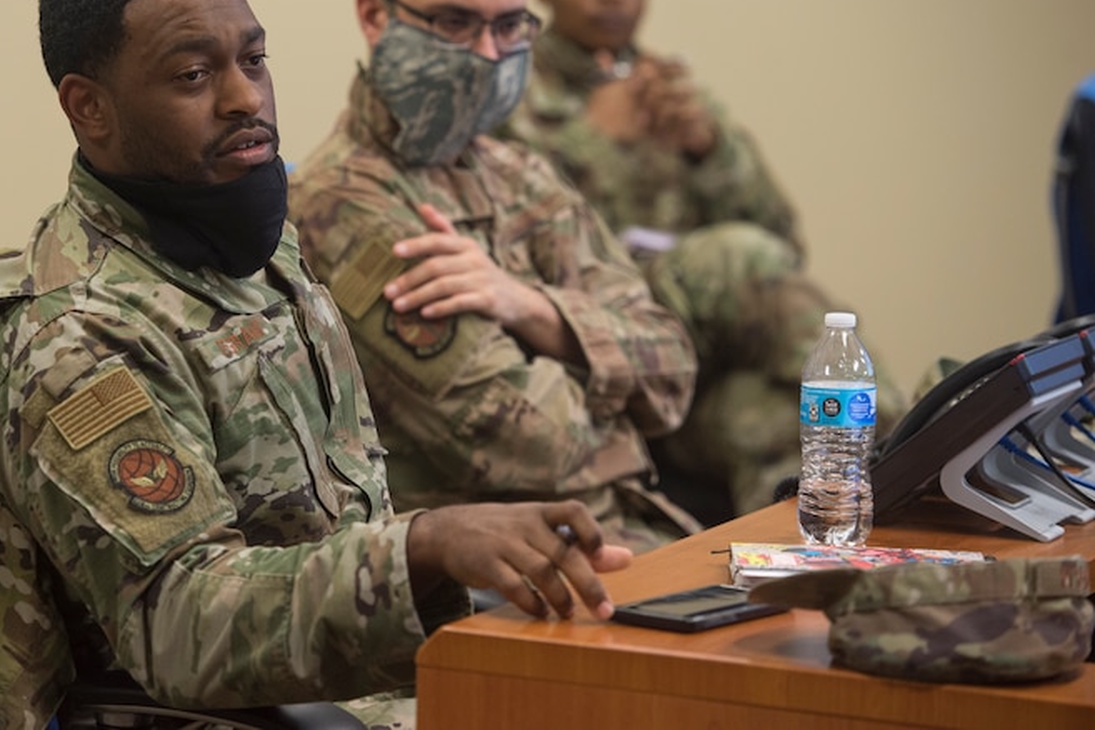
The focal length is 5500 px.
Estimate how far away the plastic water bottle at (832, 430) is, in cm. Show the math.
Endpoints: (840, 312), (835, 546)
Actual size ≈ 18.0 cm
Size in the image = √((840 − 835)² + (546 − 312)²) = 234 px
Depth = focal length × actual size ÷ size in the image = 5500 × 18.0 ÷ 234 = 423.1 cm
